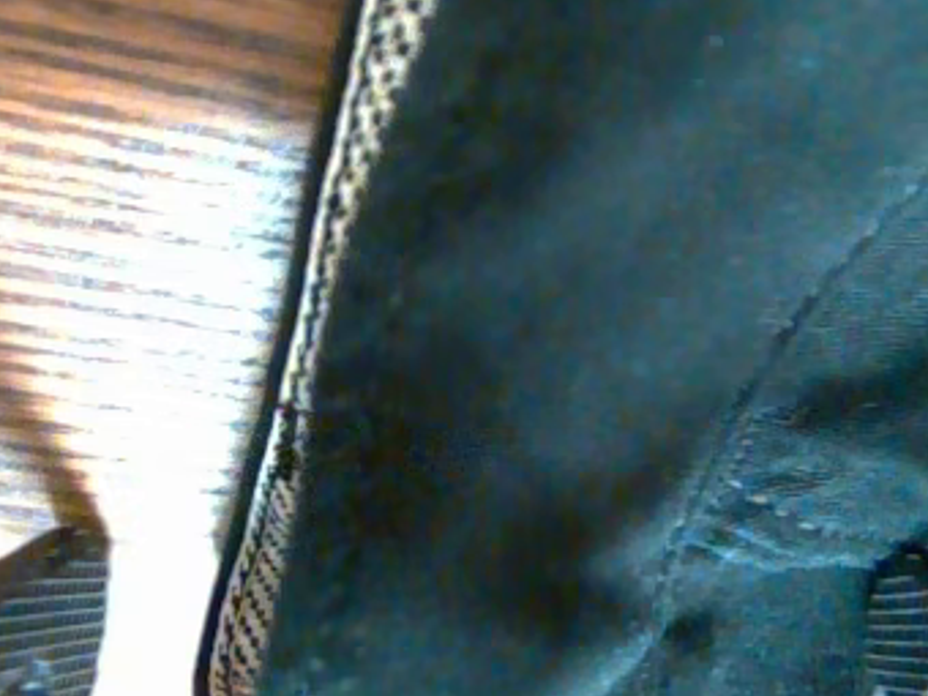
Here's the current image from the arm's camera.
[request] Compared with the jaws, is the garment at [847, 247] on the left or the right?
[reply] Right
